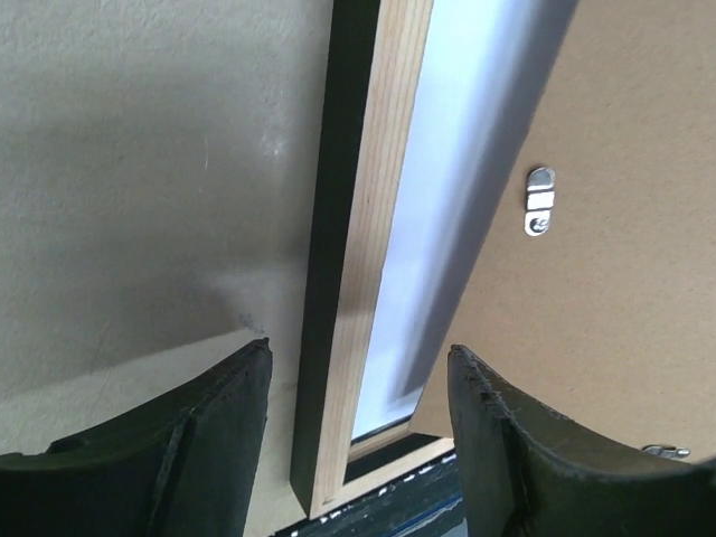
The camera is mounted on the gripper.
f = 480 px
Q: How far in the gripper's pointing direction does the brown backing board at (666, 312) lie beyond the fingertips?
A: 34 mm
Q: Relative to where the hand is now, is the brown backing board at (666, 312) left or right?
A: Right
